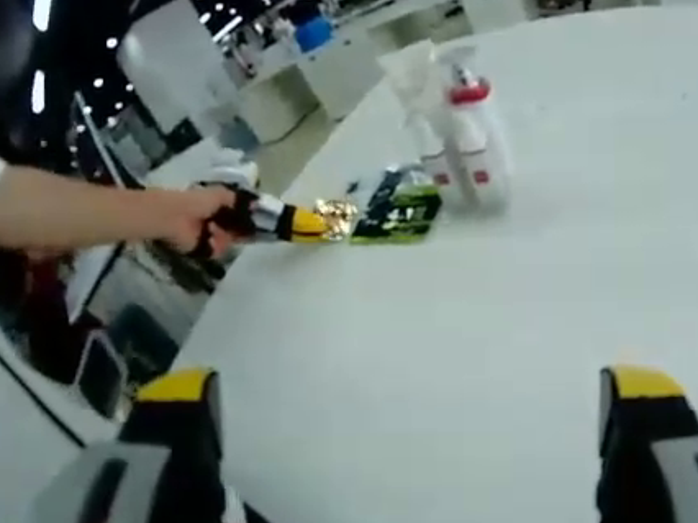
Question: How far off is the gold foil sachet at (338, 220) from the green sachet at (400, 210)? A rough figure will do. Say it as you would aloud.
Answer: nine centimetres

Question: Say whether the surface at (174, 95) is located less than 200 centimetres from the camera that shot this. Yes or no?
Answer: no

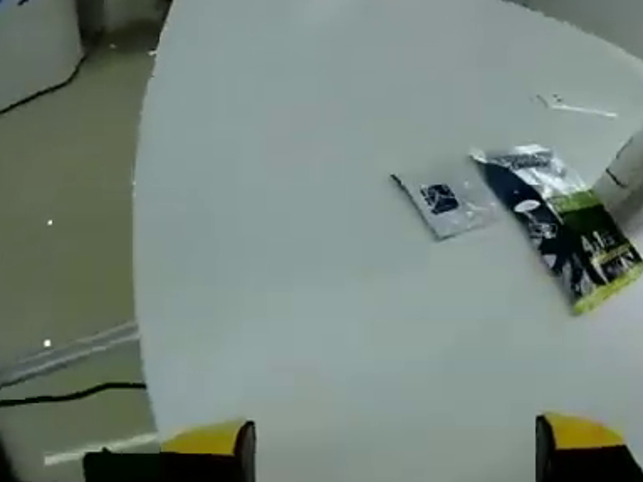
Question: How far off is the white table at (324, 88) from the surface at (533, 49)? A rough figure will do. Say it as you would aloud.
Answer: forty-eight centimetres

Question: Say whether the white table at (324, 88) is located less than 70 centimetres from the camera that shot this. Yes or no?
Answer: yes

